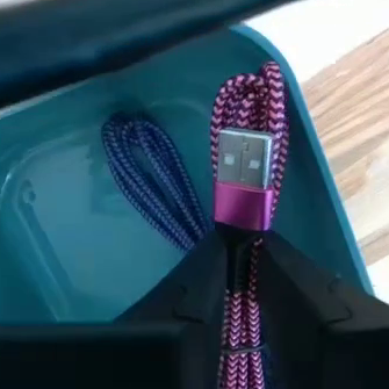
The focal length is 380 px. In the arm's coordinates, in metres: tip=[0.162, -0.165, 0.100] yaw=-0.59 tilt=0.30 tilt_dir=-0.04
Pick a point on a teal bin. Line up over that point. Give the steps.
Teal bin: pixel (55, 260)
Spot straight below the gripper: (189, 194)
Error right in the image ~ -0.066 m
Error up in the image ~ -0.034 m
Image right, in the arm's axes = (cos(yaw), sin(yaw)) = (cos(-0.59), sin(-0.59)) = (0.831, -0.556)
Image up, in the arm's axes = (-sin(yaw), cos(yaw)) = (0.556, 0.831)
Move = error right * image right + error up * image up = -0.066 * (0.831, -0.556) + (-0.034) * (0.556, 0.831) = (-0.074, 0.008) m
New position = tip + move = (0.162, -0.165) + (-0.074, 0.008) = (0.088, -0.157) m
Distance to move = sqrt((-0.074)**2 + 0.008**2) = 0.074 m
Lined up already (within 0.02 m)? 0.074 >= 0.02, so no
